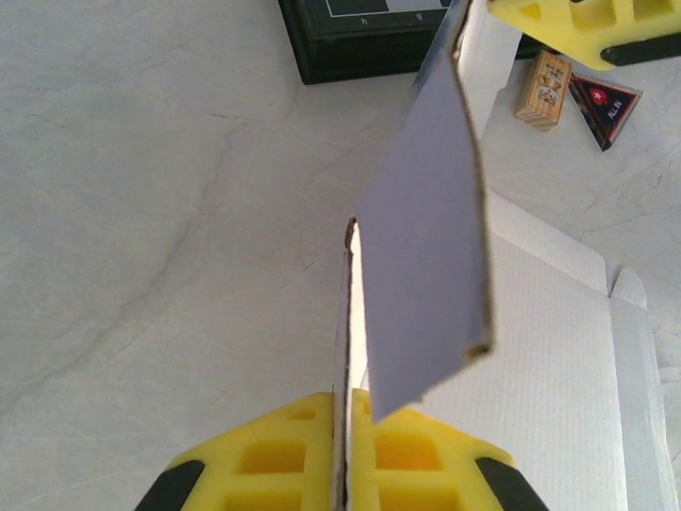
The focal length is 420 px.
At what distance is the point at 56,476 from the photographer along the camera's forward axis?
0.676 ft

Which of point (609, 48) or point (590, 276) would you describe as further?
point (590, 276)

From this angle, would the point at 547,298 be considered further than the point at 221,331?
Yes

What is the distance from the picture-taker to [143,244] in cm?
24.3

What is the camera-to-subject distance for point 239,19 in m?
0.294

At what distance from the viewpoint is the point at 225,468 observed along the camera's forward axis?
0.061 metres

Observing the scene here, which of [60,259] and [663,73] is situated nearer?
[60,259]

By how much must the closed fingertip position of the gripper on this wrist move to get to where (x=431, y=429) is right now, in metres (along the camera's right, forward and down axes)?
(0.016, -0.021, -0.005)

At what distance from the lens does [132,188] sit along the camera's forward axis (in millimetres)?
249

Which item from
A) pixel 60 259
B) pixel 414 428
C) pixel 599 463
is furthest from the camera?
pixel 599 463

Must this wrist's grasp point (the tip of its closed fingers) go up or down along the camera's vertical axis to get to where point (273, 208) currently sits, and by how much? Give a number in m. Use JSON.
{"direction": "up", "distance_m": 0.066}

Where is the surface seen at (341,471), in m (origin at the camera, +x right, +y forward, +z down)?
(0.001, 0.060, 0.031)

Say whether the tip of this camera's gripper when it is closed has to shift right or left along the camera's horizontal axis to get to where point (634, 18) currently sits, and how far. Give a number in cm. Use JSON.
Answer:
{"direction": "right", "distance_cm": 7.1}

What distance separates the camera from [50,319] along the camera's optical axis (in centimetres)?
22.3

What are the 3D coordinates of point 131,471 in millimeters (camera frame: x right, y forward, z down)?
(-104, 213, 110)

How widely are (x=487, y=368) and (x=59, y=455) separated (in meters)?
0.243

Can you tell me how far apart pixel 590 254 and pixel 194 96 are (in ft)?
0.982

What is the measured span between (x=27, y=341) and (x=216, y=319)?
0.097 metres

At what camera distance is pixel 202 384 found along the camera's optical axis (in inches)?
9.06

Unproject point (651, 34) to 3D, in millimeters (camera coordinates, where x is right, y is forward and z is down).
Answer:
(76, 99, -53)

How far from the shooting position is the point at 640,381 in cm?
28.6

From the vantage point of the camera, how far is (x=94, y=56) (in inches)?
10.45

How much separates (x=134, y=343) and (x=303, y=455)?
0.627ft

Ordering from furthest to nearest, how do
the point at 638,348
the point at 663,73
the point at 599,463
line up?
the point at 663,73 > the point at 638,348 > the point at 599,463

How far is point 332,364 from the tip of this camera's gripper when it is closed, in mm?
157

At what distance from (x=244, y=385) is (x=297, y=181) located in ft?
0.426

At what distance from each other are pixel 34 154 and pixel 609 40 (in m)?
0.282
